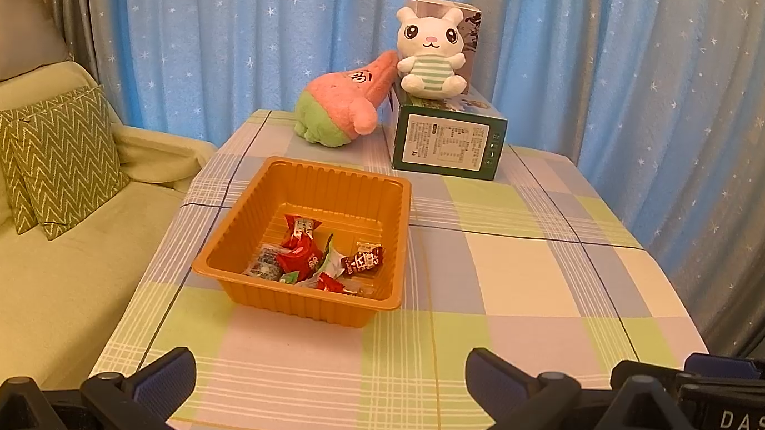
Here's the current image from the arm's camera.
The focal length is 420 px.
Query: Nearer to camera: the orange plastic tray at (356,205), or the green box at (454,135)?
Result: The orange plastic tray.
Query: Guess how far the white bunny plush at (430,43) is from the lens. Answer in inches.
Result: 26.2 inches.
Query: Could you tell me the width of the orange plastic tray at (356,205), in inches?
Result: 8.6 inches.
